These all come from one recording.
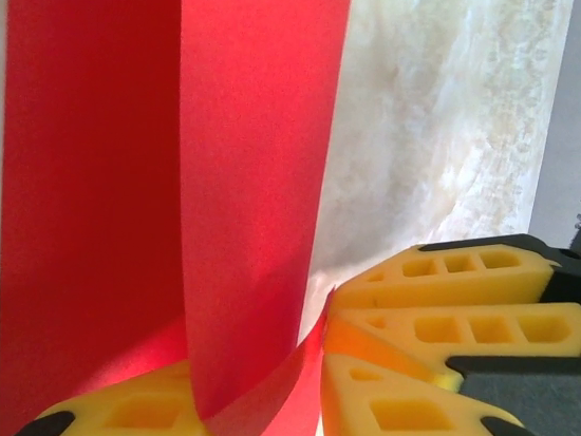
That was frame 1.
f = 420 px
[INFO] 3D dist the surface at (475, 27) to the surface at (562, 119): 12.8 inches
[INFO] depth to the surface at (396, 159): 7.3 inches
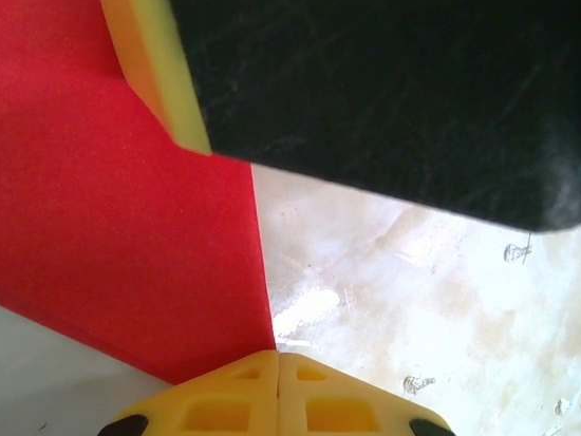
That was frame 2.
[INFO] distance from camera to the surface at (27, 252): 2.7 inches
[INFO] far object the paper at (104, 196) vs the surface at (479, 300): the surface at (479, 300)
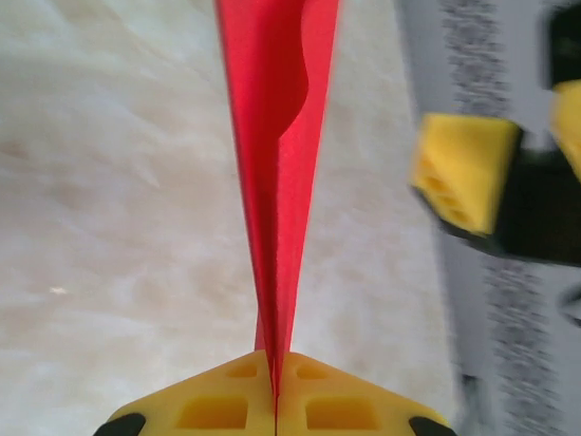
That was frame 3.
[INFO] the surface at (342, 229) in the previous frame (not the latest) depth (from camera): 3.9 inches
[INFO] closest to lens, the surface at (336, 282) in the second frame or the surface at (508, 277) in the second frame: the surface at (336, 282) in the second frame
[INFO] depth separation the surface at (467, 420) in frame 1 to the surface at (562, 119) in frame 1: 16.4 inches
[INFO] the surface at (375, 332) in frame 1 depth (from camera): 3.6 inches
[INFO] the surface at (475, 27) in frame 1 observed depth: 9.0 inches
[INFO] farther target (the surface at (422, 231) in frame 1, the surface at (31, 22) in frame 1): the surface at (422, 231) in frame 1
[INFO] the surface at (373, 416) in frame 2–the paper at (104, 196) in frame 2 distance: 2.3 inches
